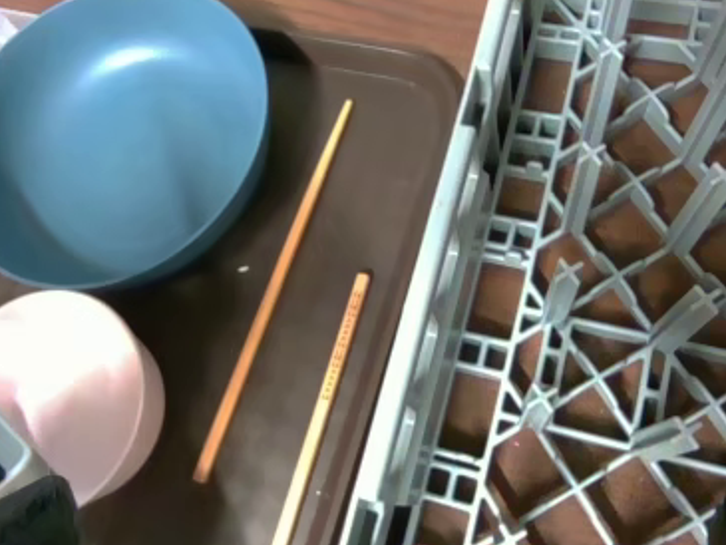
### How far forward must the end effector still travel before its fingertips draw level with the brown serving tray at column 178, row 532 in cm? A rough figure will do. Return JSON.
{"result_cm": 19}

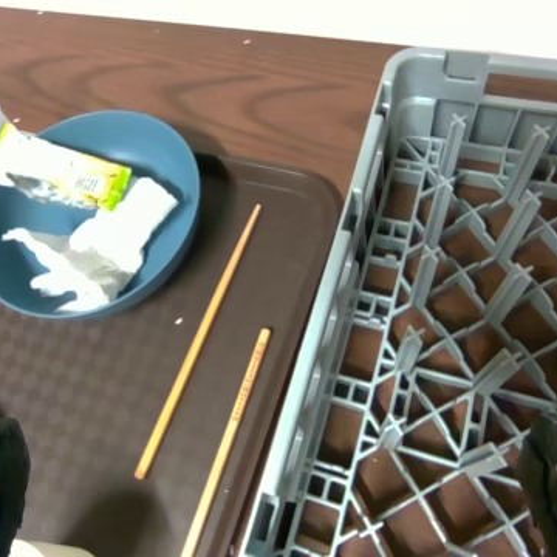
### How far forward must the end effector still travel before its fingertips draw level with the wooden chopstick at column 155, row 440 in cm? A rough figure will do. Return JSON.
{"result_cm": 21}

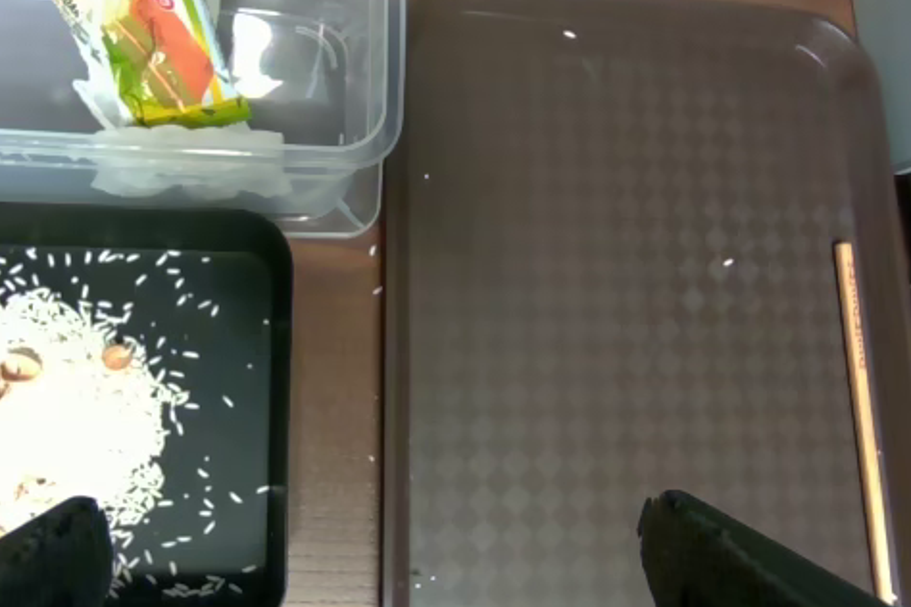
### How far forward must the end effector still travel before its fingertips draw level with the snack wrapper at column 129, row 0 in cm? A rough figure will do. Return JSON.
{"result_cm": 21}

